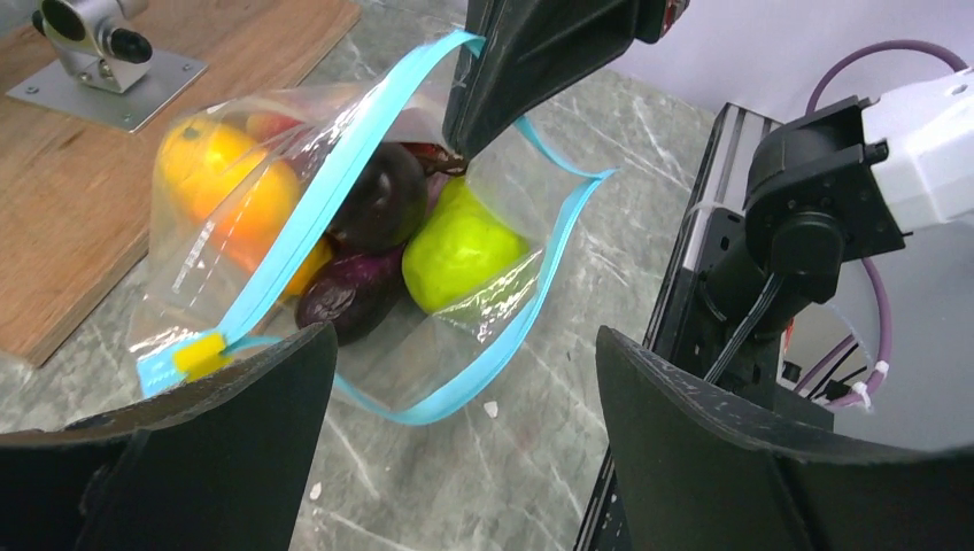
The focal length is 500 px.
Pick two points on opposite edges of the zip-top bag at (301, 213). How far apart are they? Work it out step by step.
Real size ≈ 19.7 cm
Opposite edges: (153, 198), (567, 241)
Size in pixels = sqrt((567 - 153)^2 + (241 - 198)^2) = 416 px
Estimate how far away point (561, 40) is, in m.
0.175
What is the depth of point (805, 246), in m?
0.261
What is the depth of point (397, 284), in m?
0.290
